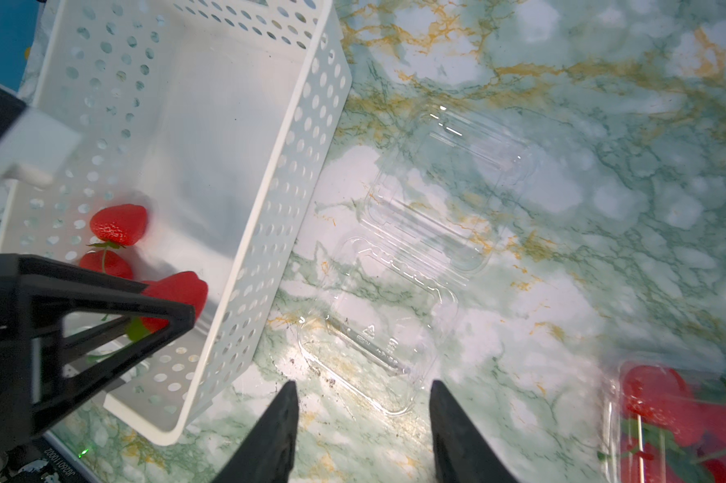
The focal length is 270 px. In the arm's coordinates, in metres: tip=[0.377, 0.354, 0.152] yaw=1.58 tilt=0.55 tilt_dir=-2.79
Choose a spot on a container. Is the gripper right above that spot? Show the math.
Container: pixel (380, 321)
Going straight down, the gripper lands at: (390, 313)
Error right in the image ≈ -0.008 m
Error up in the image ≈ -0.007 m
Image right, in the arm's axes = (cos(yaw), sin(yaw)) = (cos(1.58), sin(1.58)) = (-0.009, 1.000)
Image up, in the arm's axes = (-sin(yaw), cos(yaw)) = (-1.000, -0.009)
Move = error right × image right + error up × image up = -0.008 × (-0.009, 1.000) + (-0.007) × (-1.000, -0.009) = (0.007, -0.008) m
Goal = tip + move = (0.377, 0.354) + (0.007, -0.008) = (0.384, 0.346) m
Distance to move = √(0.007² + (-0.008)²) = 0.011 m
Lined up (within 0.02 m)? 0.011 < 0.02, so yes
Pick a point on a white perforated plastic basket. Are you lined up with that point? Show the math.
White perforated plastic basket: pixel (202, 93)
Going straight down, the gripper lands at: (390, 313)
Error right in the image ≈ -0.186 m
Error up in the image ≈ 0.196 m
Image right, in the arm's axes = (cos(yaw), sin(yaw)) = (cos(1.58), sin(1.58)) = (-0.009, 1.000)
Image up, in the arm's axes = (-sin(yaw), cos(yaw)) = (-1.000, -0.009)
Move = error right × image right + error up × image up = -0.186 × (-0.009, 1.000) + 0.196 × (-1.000, -0.009) = (-0.194, -0.188) m
Goal = tip + move = (0.377, 0.354) + (-0.194, -0.188) = (0.183, 0.166) m
Distance to move = √((-0.194)² + (-0.188)²) = 0.270 m
Lined up (within 0.02 m)? 0.270 ≥ 0.02, so no
